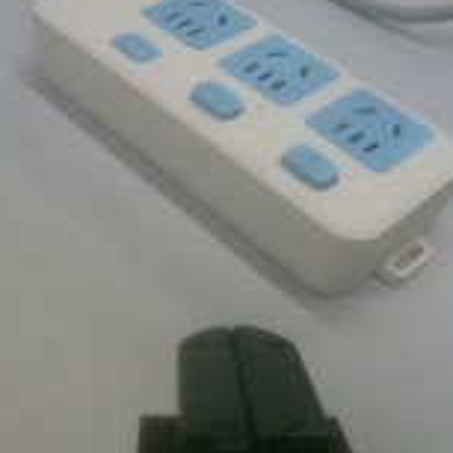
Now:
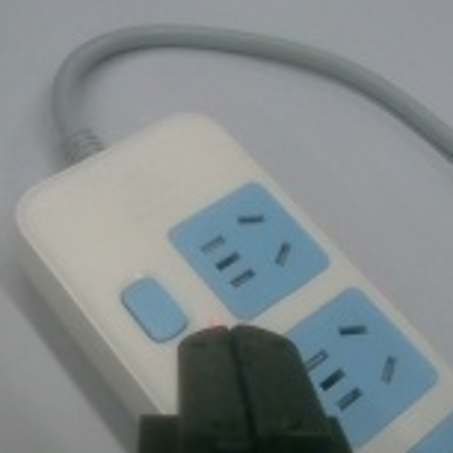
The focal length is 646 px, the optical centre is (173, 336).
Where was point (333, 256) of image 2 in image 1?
[257, 20]
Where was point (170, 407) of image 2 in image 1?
[152, 91]
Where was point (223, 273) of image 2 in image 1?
[182, 30]
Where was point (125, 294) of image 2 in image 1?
[117, 42]
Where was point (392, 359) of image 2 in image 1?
[305, 67]
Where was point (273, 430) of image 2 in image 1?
on the gripper
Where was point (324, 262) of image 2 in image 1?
[252, 22]
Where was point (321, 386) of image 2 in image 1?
[257, 79]
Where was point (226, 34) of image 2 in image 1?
out of view
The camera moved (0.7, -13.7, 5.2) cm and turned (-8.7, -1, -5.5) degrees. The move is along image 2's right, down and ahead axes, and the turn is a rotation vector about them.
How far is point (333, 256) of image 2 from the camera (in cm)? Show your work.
In image 1: (257, 20)
Lens distortion: small
Without the rotation = (257, 20) rotated by (8.7, 1, 5.5) degrees = (315, -102)
Parallax in y = -102 − 256 = -358 px
Pixels from centre = -102 − 336 = -438 px
Depth = (focal length × move down − pixels from centre × move ahead) ÷ parallax = (646 × (-13.7) − (-438) × 5.2) ÷ (-358) = (-8850.2 − (-2277.6)) ÷ (-358) = -6572.6 ÷ (-358) = 18.4 cm
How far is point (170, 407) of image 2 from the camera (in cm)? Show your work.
In image 1: (152, 91)
Lens distortion: small
Without the rotation = (152, 91) rotated by (8.7, 1, 5.5) degrees = (192, -29)
Parallax in y = -29 − 407 = -436 px
Pixels from centre = -29 − 336 = -365 px
Depth = (focal length × move down − pixels from centre × move ahead) ÷ parallax = (646 × (-13.7) − (-365) × 5.2) ÷ (-436) = (-8850.2 − (-1898)) ÷ (-436) = -6952.2 ÷ (-436) = 15.9 cm
